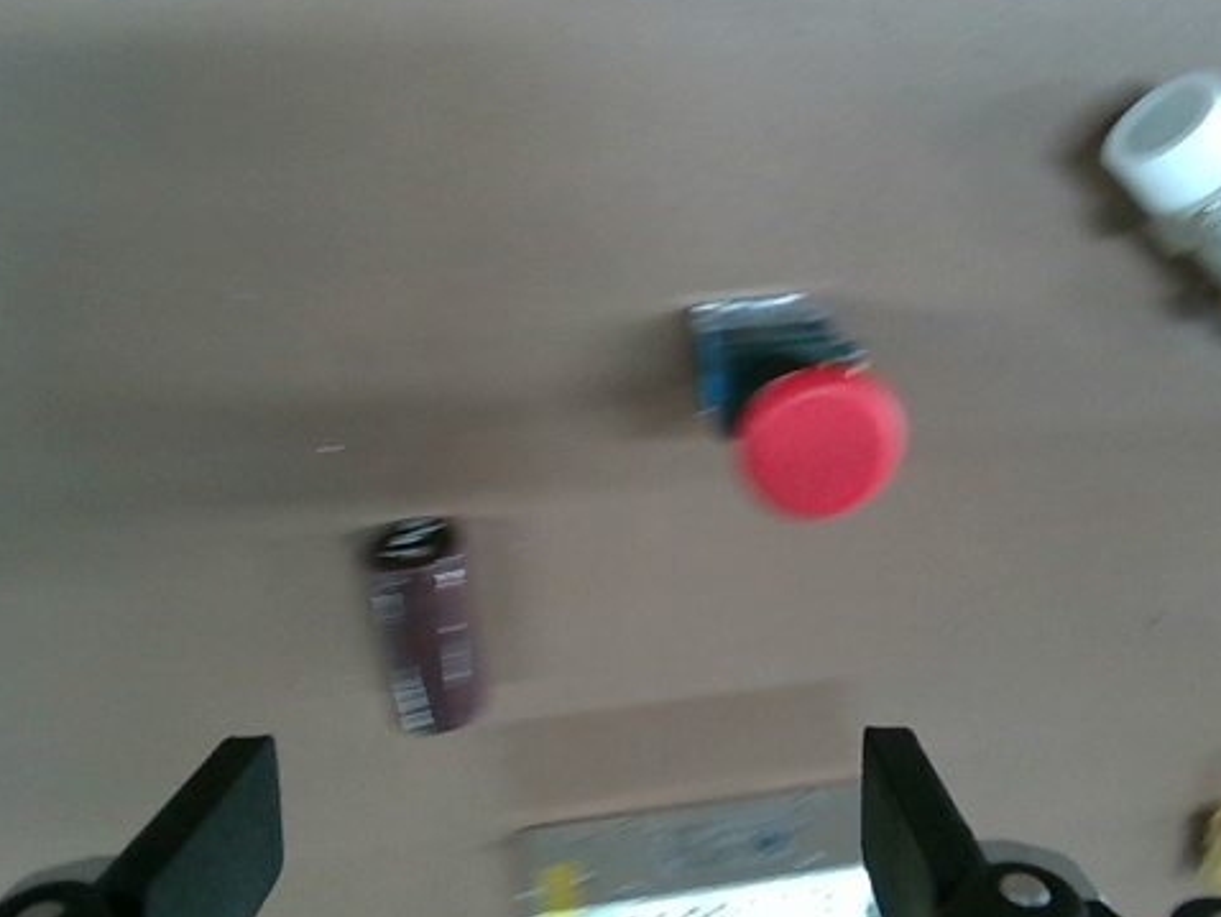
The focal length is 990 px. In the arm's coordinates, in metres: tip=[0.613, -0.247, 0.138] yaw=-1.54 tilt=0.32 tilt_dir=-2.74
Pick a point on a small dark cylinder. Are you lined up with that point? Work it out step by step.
Small dark cylinder: at (430, 629)
Spot straight below the gripper: (543, 400)
Offset right in the picture ~ -0.040 m
Offset up in the picture ~ -0.065 m
Picture right, in the arm's axes = (cos(yaw), sin(yaw)) = (cos(-1.54), sin(-1.54)) = (0.031, -1.000)
Picture up, in the arm's axes = (-sin(yaw), cos(yaw)) = (1.000, 0.031)
Move = offset right * picture right + offset up * picture up = -0.040 * (0.031, -1.000) + (-0.065) * (1.000, 0.031) = (-0.066, 0.038) m
New position = tip + move = (0.613, -0.247) + (-0.066, 0.038) = (0.547, -0.209) m
Length of the move = sqrt((-0.066)**2 + 0.038**2) = 0.076 m
Lined up (within 0.02 m)? 0.076 >= 0.02, so no
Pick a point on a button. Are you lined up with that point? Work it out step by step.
Button: at (816, 438)
Spot straight below the gripper: (543, 400)
Offset right in the picture ~ 0.063 m
Offset up in the picture ~ 0.015 m, ignoring height (the point only appears below the landing spot because of the viewpoint)
Picture right, in the arm's axes = (cos(yaw), sin(yaw)) = (cos(-1.54), sin(-1.54)) = (0.031, -1.000)
Picture up, in the arm's axes = (-sin(yaw), cos(yaw)) = (1.000, 0.031)
Move = offset right * picture right + offset up * picture up = 0.063 * (0.031, -1.000) + 0.015 * (1.000, 0.031) = (0.017, -0.063) m
New position = tip + move = (0.613, -0.247) + (0.017, -0.063) = (0.630, -0.310) m
Length of the move = sqrt(0.017**2 + (-0.063)**2) = 0.065 m
Lined up (within 0.02 m)? 0.065 >= 0.02, so no
